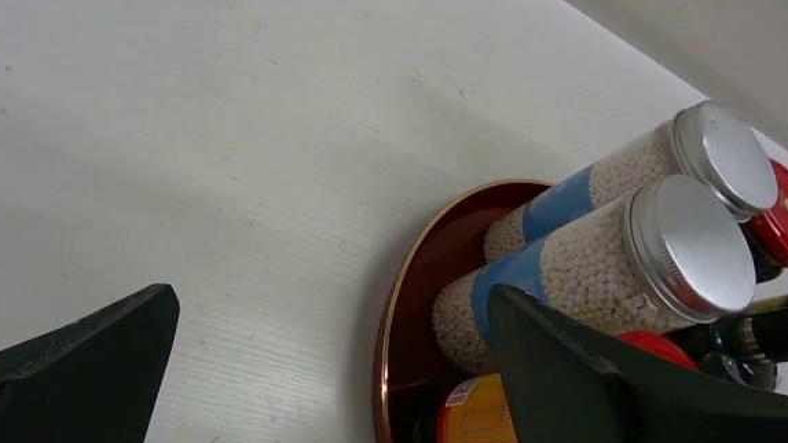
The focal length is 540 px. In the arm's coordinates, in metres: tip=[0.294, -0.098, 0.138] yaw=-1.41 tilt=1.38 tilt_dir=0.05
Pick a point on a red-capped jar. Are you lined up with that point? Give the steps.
Red-capped jar: at (772, 230)
Spot straight below the gripper: (209, 382)
Gap right in the image: about 0.239 m
Gap up in the image: about 0.071 m
Image right, in the arm's axes = (cos(yaw), sin(yaw)) = (cos(-1.41), sin(-1.41)) = (0.160, -0.987)
Image up, in the arm's axes = (-sin(yaw), cos(yaw)) = (0.987, 0.160)
Move = gap right * image right + gap up * image up = 0.239 * (0.160, -0.987) + 0.071 * (0.987, 0.160) = (0.108, -0.225) m
New position = tip + move = (0.294, -0.098) + (0.108, -0.225) = (0.402, -0.323) m
Distance to move = sqrt(0.108^2 + (-0.225)^2) = 0.250 m
Lined up (within 0.02 m)? 0.250 >= 0.02, so no
